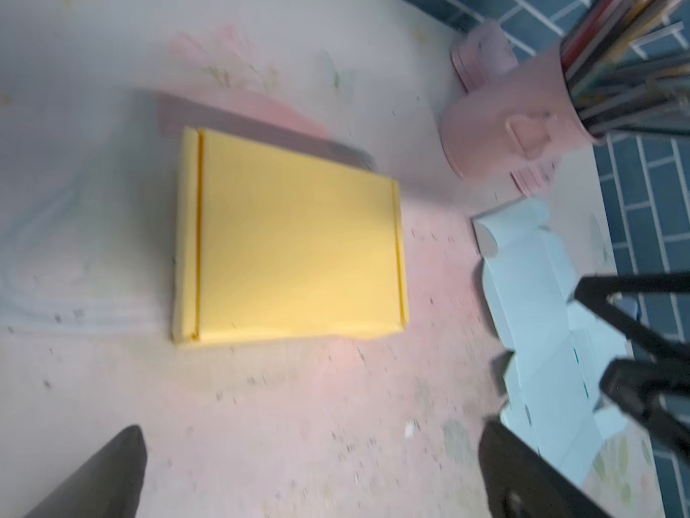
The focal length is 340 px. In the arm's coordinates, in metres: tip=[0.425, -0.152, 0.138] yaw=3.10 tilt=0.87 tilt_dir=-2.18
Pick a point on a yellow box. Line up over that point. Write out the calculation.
Yellow box: pixel (290, 236)
Where the gripper would land: (186, 381)
Error right in the picture ≈ 0.042 m
Error up in the picture ≈ 0.078 m
Picture right, in the arm's axes = (cos(yaw), sin(yaw)) = (cos(3.10), sin(3.10)) = (-0.999, 0.042)
Picture up, in the arm's axes = (-sin(yaw), cos(yaw)) = (-0.042, -0.999)
Move = error right · picture right + error up · picture up = 0.042 · (-0.999, 0.042) + 0.078 · (-0.042, -0.999) = (-0.045, -0.076) m
Target = tip + move = (0.425, -0.152) + (-0.045, -0.076) = (0.380, -0.228) m
Length of the move = √((-0.045)² + (-0.076)²) = 0.088 m
Lined up to begin with (within 0.02 m)? 0.088 ≥ 0.02, so no
